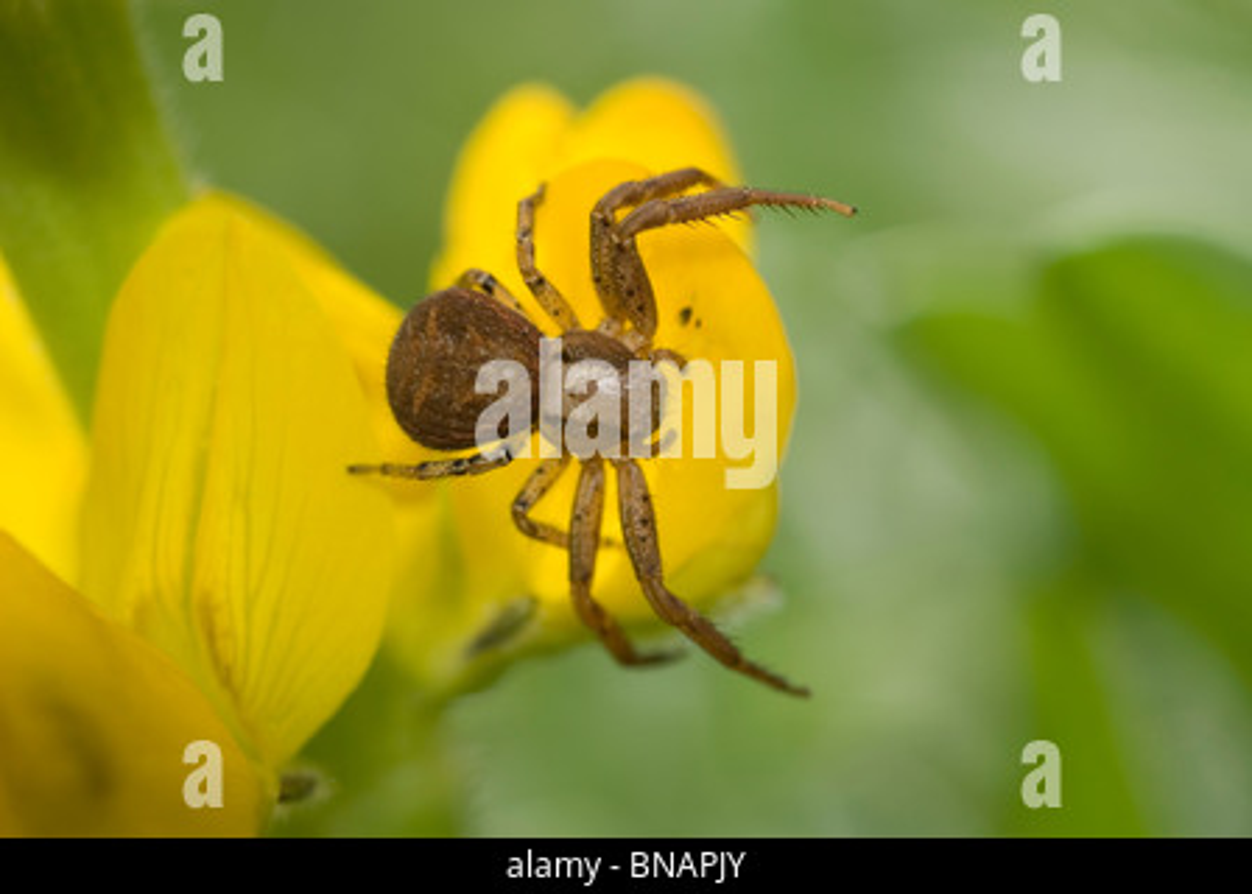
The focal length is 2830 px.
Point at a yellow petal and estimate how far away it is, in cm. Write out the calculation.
Pixel: (236, 476)
Edge pixels: (197, 202), (280, 761)
Span in pixels = √((280 − 197)² + (761 − 202)²) = 565 px
Physical span ≈ 1.4 cm
Depth = focal length × physical span ÷ span in pixels = 2830 × 1.4 ÷ 565 = 7.0 cm
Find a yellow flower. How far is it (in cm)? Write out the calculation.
Pixel: (686, 325)
Edge pixels: (551, 643), (646, 79)
Span in pixels = √((646 − 551)² + (643 − 79)²) = 572 px
Physical span ≈ 1.5 cm
Depth = focal length × physical span ÷ span in pixels = 2830 × 1.5 ÷ 572 = 7.4 cm
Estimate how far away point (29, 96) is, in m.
0.069
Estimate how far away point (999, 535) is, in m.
0.096
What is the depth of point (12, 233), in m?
0.071
